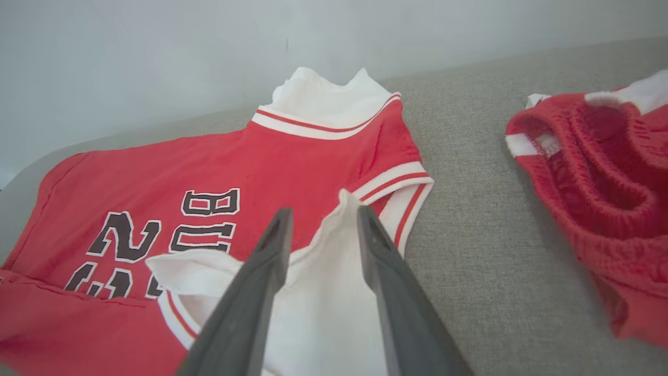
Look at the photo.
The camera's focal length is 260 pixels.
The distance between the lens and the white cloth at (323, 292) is 148 mm.
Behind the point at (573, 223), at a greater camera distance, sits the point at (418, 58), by 270 mm.
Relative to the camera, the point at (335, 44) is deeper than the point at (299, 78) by 112 mm.
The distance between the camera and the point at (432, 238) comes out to 154 mm.
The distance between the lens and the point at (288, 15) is 354 mm.
